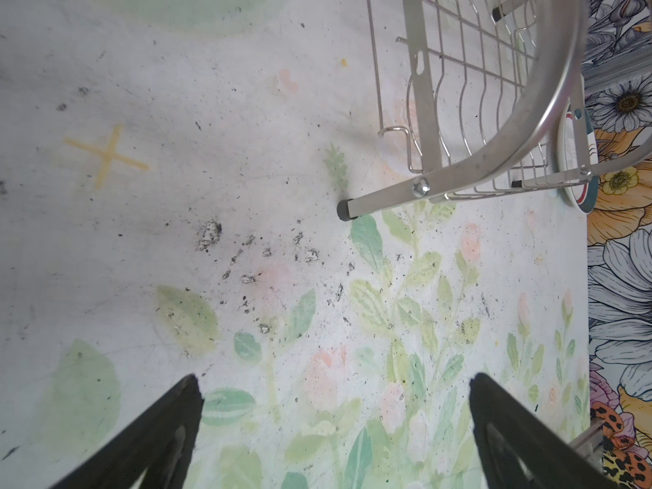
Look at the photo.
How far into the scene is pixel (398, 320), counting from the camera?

24.7 cm

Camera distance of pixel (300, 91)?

20.0 cm

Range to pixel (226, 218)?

17.1 cm

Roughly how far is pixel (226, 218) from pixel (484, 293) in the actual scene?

30.7 cm

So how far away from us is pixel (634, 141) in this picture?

57.4 cm

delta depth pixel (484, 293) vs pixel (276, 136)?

13.8 cm

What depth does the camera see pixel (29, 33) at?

12.8 cm

